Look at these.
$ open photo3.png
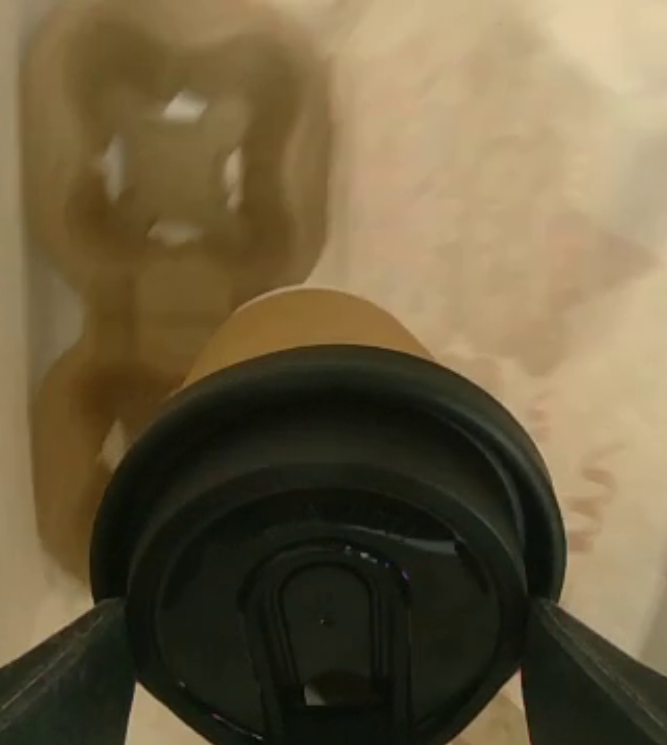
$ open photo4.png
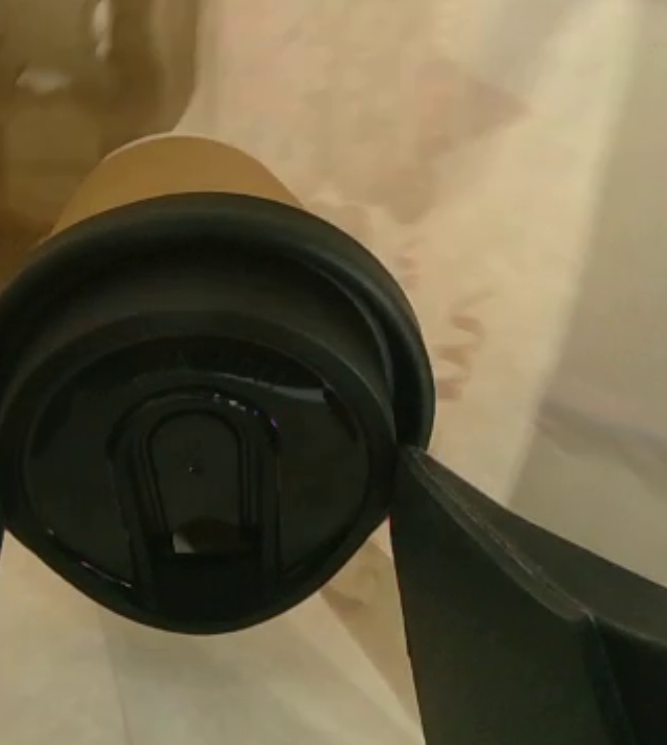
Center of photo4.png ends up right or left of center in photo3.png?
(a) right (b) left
a
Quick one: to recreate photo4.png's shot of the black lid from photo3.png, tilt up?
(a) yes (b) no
b
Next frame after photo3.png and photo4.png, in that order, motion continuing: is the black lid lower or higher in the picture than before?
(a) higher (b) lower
a
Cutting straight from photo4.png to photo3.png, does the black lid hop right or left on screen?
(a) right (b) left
a
